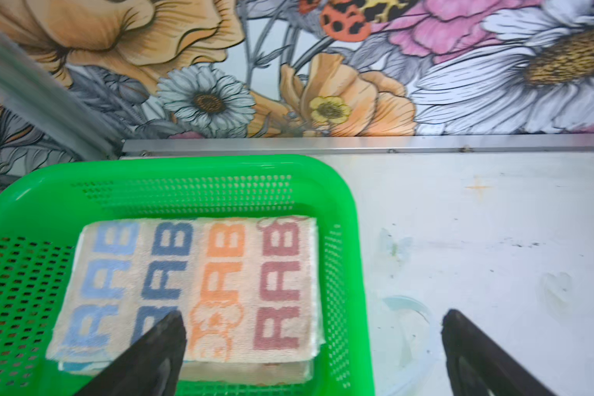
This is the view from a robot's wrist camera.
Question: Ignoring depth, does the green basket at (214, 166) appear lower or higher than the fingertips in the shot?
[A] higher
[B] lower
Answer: A

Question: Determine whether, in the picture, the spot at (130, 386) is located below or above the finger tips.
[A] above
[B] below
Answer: B

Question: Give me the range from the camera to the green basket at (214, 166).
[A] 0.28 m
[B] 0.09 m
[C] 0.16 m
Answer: A

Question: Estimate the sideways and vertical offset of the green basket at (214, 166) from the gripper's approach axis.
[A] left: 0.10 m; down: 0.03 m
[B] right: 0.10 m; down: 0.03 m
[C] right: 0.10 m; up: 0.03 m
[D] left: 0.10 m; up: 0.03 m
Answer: A

